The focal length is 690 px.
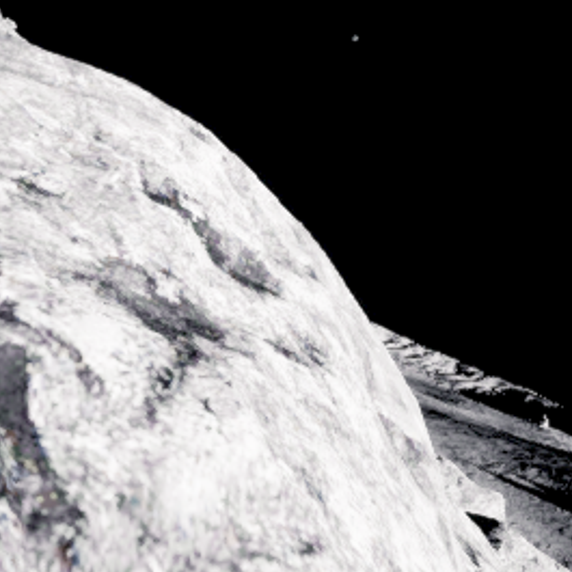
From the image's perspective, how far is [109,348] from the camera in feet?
11.1

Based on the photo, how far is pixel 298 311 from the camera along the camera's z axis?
17.9 ft

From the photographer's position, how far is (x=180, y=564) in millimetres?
3006

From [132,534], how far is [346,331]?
353 centimetres

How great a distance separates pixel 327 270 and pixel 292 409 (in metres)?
2.65

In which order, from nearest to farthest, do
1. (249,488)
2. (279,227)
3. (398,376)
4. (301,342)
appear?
(249,488), (301,342), (279,227), (398,376)

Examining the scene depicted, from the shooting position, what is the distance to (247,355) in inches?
170

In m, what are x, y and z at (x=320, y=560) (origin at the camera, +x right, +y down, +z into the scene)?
(0.10, 1.17, 3.51)

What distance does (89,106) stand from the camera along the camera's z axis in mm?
5002

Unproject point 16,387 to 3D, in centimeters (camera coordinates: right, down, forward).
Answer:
(-114, 43, 291)

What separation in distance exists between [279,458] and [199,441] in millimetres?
504

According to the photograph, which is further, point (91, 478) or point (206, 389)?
point (206, 389)

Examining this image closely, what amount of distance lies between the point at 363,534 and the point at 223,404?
97 cm

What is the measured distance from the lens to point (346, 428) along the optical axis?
188 inches

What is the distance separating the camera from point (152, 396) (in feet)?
11.2

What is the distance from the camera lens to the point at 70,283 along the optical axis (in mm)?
3540

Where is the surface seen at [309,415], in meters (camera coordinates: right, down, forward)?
(0.09, 0.71, 4.40)

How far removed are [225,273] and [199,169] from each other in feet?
3.28

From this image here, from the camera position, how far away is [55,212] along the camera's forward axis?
3.94m

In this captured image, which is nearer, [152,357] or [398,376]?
[152,357]

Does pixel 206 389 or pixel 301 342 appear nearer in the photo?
pixel 206 389

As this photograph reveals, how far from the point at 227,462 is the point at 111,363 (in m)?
0.69

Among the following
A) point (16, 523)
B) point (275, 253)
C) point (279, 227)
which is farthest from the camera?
point (279, 227)
